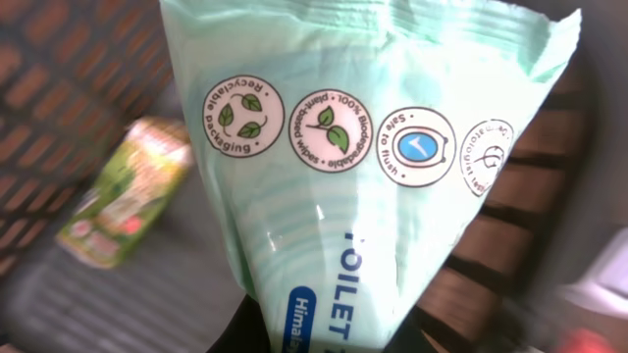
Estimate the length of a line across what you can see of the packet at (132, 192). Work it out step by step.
Real size ≈ 6.2 cm
Endpoints: (102, 172), (160, 211)
Apparent size = √((160 - 102)² + (211 - 172)²) = 70 px
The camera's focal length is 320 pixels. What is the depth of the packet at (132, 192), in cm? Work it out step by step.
Depth = focal length · real size / apparent size = 320 · 6.2 / 70 = 28.3 cm
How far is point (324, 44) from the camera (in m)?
0.087
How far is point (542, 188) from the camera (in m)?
0.160
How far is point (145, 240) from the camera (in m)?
0.315
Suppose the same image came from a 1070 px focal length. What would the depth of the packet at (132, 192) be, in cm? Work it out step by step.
Depth = focal length · real size / apparent size = 1070 · 6.2 / 70 = 94.8 cm
